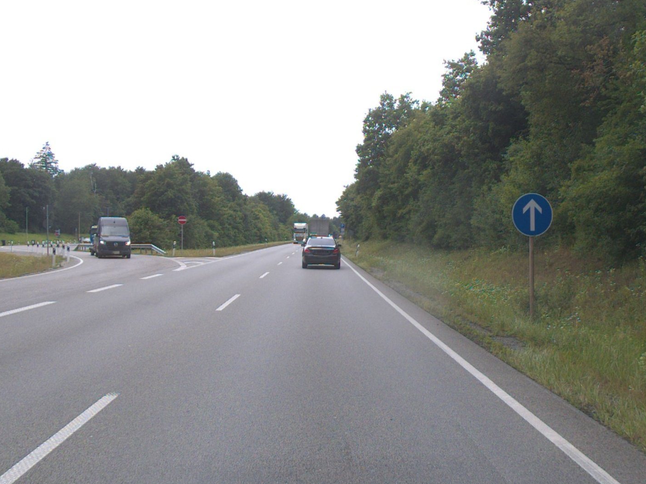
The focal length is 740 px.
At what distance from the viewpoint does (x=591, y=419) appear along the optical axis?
6066mm

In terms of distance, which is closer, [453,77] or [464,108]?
[464,108]

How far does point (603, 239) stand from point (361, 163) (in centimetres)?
4932

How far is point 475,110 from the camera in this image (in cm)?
3487

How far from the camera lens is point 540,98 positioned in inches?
846

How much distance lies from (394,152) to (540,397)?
47.9 meters

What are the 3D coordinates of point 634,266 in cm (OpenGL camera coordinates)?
(674, -50, -1595)

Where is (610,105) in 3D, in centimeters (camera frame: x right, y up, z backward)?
(828, 375, -2118)

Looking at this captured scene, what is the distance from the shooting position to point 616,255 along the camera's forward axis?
17041 millimetres

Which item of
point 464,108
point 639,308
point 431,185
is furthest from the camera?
point 431,185

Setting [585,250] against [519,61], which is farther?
[519,61]

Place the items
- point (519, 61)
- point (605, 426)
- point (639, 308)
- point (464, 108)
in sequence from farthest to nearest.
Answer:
point (464, 108) → point (519, 61) → point (639, 308) → point (605, 426)

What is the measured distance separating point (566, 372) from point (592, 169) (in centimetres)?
1102

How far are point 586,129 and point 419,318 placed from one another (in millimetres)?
14109

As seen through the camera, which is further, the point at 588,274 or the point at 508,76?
the point at 508,76

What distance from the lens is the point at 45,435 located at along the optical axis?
553cm

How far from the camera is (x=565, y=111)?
2480 centimetres

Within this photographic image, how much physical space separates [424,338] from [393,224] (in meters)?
51.2

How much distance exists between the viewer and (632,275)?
15.8 meters

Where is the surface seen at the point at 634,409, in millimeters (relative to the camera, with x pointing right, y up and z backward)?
(2583, -1319, -6125)

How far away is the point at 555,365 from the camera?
7930 mm

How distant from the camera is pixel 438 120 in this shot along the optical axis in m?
41.9

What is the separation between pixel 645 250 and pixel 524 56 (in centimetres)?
716
